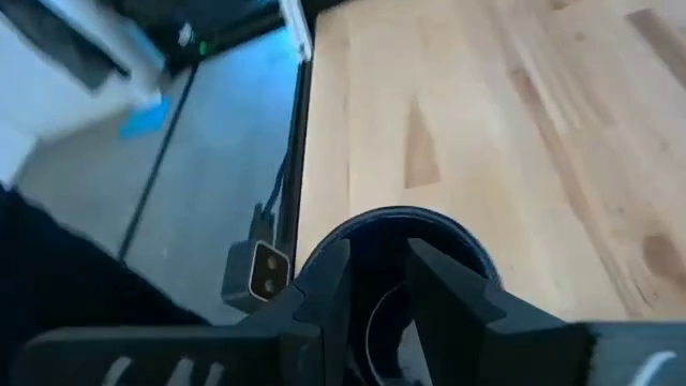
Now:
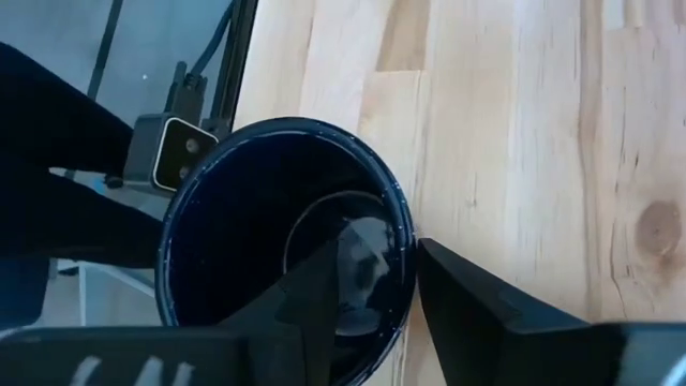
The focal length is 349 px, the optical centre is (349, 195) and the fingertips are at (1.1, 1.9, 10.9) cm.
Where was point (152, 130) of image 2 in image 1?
[244, 252]
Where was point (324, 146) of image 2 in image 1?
[406, 226]
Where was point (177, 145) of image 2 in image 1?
[262, 262]
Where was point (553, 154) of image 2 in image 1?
[557, 219]
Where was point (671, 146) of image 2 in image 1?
[639, 197]
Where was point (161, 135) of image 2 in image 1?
[252, 254]
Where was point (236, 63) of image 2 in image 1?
[291, 206]
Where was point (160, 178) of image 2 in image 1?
[253, 289]
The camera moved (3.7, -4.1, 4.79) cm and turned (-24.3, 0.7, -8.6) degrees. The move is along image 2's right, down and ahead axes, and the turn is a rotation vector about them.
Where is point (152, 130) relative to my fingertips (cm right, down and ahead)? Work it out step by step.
Match in image 1: (244, 252)
Lens distortion: small
Corrected for the turn = (244, 252) rotated by (24.3, -0.7, 8.6) degrees = (240, 84)
Parallax in x = 240 - 152 = 88 px
Pixels from centre = 240 - 349 = -109 px
Depth = (focal length * move right - pixels from centre * move ahead) / parallax = (349 * 3.7 - (-109) * 4.79) / 88 = (1291.3 - (-522.11)) / 88 = 1813.41 / 88 = 20.6 cm
Right of the camera = (x - centre x) * depth / focal length = (152 - 349) * 20.6 / 349 = -11.6 cm
Down from the camera = (y - centre y) * depth / focal length = (130 - 195) * 20.6 / 349 = -3.8 cm
From the fingertips = (right, down, depth) - fingertips = (-11.6, -3.8, 20.6) - (1.1, 1.9, 10.9) = (-12.7, -5.7, 9.7) cm
Between the fingers? no
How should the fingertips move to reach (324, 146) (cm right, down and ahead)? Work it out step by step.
Match in image 1: (406, 226)
Lens distortion: small
Corrected for the turn = (406, 226) rotated by (24.3, -0.7, 8.6) degrees = (410, 83)
Parallax in x = 410 - 324 = 86 px
Pixels from centre = 410 - 349 = 61 px
Depth = (focal length * move right - pixels from centre * move ahead) / parallax = (349 * 3.7 - 61 * 4.79) / 86 = (1291.3 - 292.19) / 86 = 999.11 / 86 = 11.6 cm
Right of the camera = (x - centre x) * depth / focal length = (324 - 349) * 11.6 / 349 = -0.8 cm
Down from the camera = (y - centre y) * depth / focal length = (146 - 195) * 11.6 / 349 = -1.6 cm
From the fingertips = (right, down, depth) - fingertips = (-0.8, -1.6, 11.6) - (1.1, 1.9, 10.9) = (-1.9, -3.5, 0.7) cm
Between the fingers? no
